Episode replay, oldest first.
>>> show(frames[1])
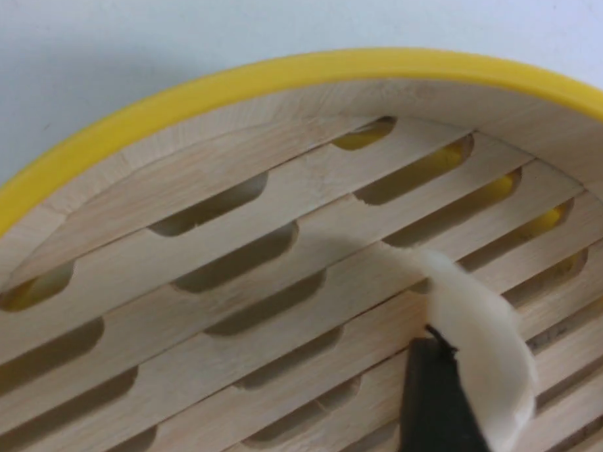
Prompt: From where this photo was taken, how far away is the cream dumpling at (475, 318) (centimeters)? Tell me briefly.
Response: Depth: 13.8 cm.

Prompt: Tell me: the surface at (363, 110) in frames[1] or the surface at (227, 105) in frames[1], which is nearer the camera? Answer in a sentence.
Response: The surface at (227, 105) in frames[1] is nearer.

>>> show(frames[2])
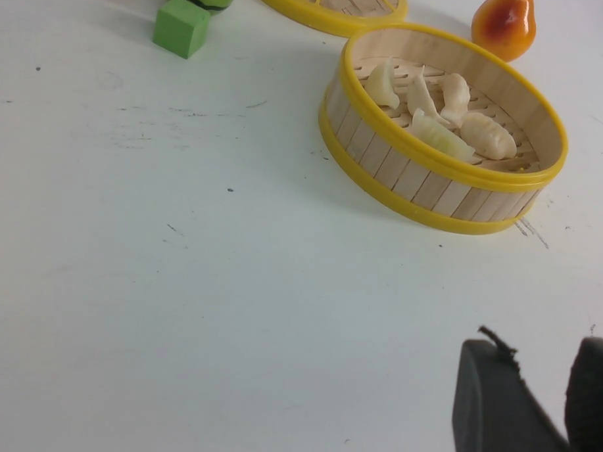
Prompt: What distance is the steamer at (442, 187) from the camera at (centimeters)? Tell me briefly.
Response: Around 46.7 cm.

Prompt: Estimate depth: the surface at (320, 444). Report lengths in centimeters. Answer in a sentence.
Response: It's 33.1 cm away.

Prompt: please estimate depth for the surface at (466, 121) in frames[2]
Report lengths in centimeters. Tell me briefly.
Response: Roughly 55.1 cm.

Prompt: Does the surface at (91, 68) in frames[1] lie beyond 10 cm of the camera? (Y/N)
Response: Y

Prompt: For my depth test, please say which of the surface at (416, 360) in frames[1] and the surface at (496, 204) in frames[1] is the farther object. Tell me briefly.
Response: The surface at (496, 204) in frames[1], I'd say.

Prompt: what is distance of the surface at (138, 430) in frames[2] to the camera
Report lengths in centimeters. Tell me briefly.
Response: 30.3 cm or so.

